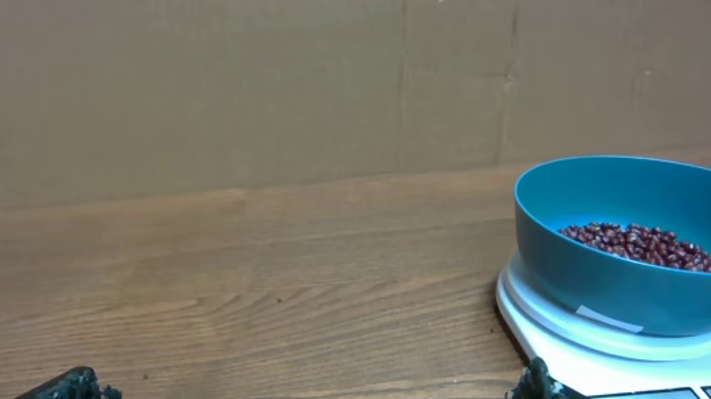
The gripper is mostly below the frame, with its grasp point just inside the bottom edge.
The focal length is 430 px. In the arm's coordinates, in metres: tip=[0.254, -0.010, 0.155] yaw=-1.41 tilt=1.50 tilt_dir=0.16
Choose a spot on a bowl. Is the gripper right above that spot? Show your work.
Bowl: pixel (650, 298)
Going straight down, the gripper lands: below the picture
Error right in the picture ≈ 0.185 m
Error up in the picture ≈ 0.125 m
Picture right, in the arm's axes = (cos(yaw), sin(yaw)) = (cos(-1.41), sin(-1.41)) = (0.160, -0.987)
Picture up, in the arm's axes = (-sin(yaw), cos(yaw)) = (0.987, 0.160)
Move = error right × picture right + error up × picture up = 0.185 × (0.160, -0.987) + 0.125 × (0.987, 0.160) = (0.153, -0.163) m
New position = tip + move = (0.254, -0.010) + (0.153, -0.163) = (0.407, -0.173) m
Distance to move = √(0.153² + (-0.163)²) = 0.224 m
Lined up (within 0.02 m)? 0.224 ≥ 0.02, so no
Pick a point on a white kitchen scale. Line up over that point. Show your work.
White kitchen scale: pixel (662, 378)
Going straight down, the gripper lands: below the picture
Error right in the picture ≈ 0.205 m
Error up in the picture ≈ 0.116 m
Picture right, in the arm's axes = (cos(yaw), sin(yaw)) = (cos(-1.41), sin(-1.41)) = (0.160, -0.987)
Picture up, in the arm's axes = (-sin(yaw), cos(yaw)) = (0.987, 0.160)
Move = error right × picture right + error up × picture up = 0.205 × (0.160, -0.987) + 0.116 × (0.987, 0.160) = (0.147, -0.184) m
New position = tip + move = (0.254, -0.010) + (0.147, -0.184) = (0.401, -0.194) m
Distance to move = √(0.147² + (-0.184)²) = 0.236 m
Lined up to begin with (within 0.02 m)? 0.236 ≥ 0.02, so no
